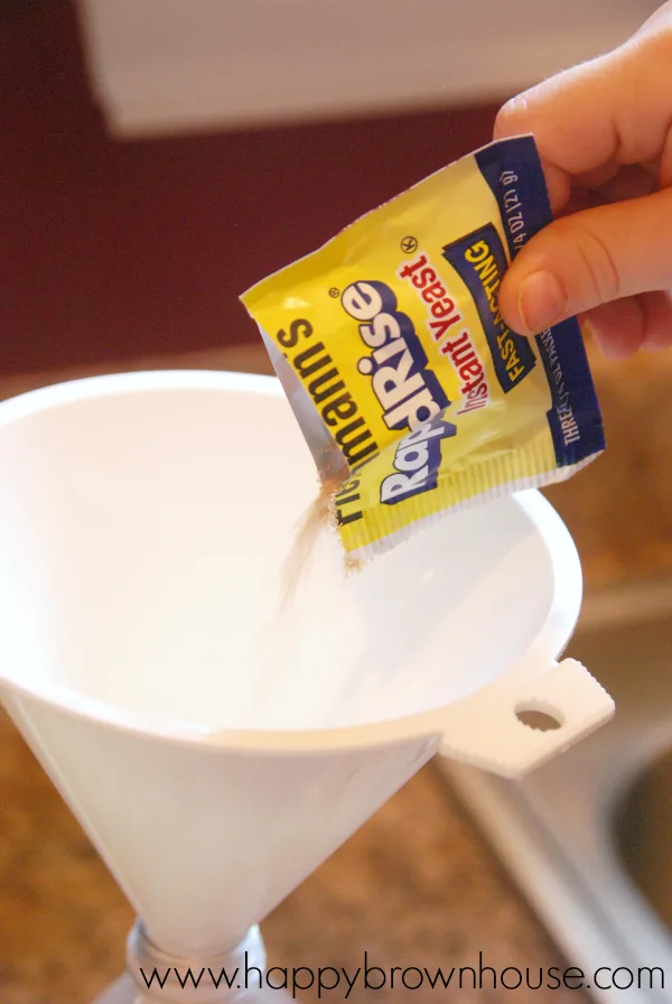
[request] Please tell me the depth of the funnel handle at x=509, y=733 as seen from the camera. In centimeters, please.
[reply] about 27.8 cm
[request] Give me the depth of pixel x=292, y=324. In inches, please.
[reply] about 12.0 in
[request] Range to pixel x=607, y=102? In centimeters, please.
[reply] about 32.4 cm
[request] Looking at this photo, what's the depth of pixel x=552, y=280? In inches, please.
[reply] about 12.0 in
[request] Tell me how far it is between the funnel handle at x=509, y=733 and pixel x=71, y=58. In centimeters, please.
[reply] about 22.7 cm
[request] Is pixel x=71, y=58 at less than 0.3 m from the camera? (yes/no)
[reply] no
